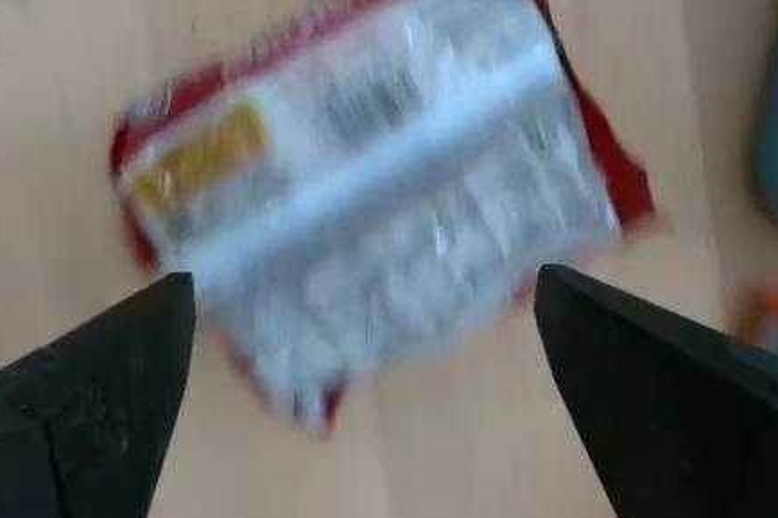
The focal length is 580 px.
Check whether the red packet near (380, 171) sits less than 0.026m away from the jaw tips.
no
